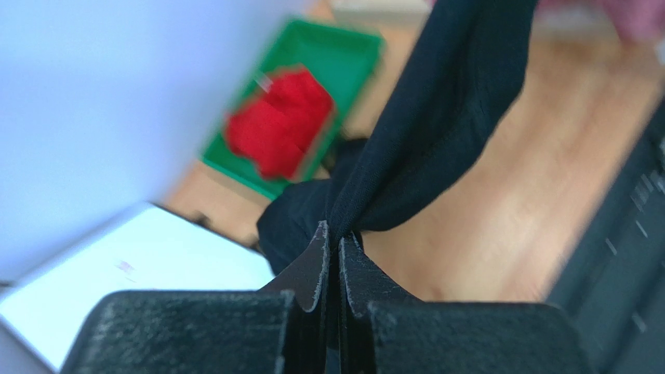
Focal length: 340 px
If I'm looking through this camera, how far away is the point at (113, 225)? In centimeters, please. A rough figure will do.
around 68 centimeters

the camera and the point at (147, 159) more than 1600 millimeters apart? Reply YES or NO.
NO

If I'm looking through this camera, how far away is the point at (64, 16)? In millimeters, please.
around 476 millimeters

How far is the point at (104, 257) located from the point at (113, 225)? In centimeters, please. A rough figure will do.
around 9 centimeters

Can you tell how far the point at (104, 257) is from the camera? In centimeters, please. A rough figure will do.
around 61 centimeters

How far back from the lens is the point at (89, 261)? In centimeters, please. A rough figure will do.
around 61 centimeters

